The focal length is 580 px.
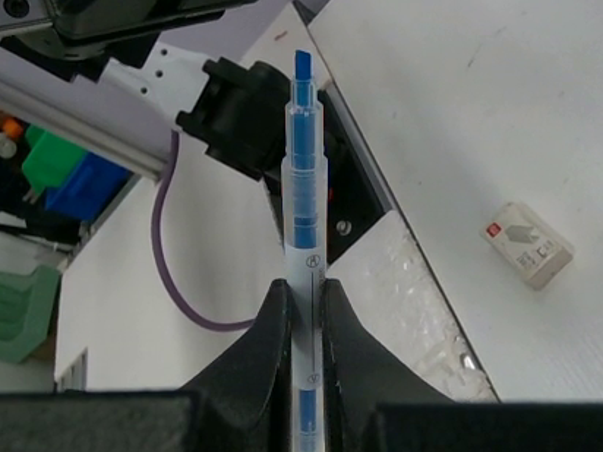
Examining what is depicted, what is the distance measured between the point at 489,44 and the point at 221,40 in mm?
398

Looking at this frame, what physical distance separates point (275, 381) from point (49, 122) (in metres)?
0.75

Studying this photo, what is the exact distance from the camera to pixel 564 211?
1.186 feet

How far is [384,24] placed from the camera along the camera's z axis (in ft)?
1.91

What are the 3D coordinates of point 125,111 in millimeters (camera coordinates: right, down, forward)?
(-240, -156, 785)

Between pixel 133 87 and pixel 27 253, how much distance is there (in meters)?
2.70

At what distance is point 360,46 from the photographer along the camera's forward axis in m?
0.60

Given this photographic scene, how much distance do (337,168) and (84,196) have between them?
0.73m

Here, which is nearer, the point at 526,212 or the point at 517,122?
the point at 526,212

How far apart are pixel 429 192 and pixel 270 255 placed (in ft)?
0.62

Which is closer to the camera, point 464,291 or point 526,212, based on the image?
point 526,212

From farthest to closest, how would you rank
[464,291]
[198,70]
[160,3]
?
[198,70], [464,291], [160,3]

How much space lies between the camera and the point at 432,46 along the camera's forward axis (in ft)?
1.69

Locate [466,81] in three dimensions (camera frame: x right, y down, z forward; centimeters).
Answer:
(13.6, -12.0, 46.7)

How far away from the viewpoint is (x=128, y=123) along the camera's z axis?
79.5cm

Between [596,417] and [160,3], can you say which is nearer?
[596,417]

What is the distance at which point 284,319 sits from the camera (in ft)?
0.36

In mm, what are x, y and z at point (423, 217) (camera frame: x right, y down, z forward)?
(95, -7, 449)

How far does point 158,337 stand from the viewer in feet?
2.23

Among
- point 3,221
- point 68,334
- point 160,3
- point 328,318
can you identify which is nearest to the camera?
point 328,318

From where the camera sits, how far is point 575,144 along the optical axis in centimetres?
37.2

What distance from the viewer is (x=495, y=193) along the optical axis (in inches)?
15.98

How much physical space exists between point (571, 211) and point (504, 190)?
5.3cm
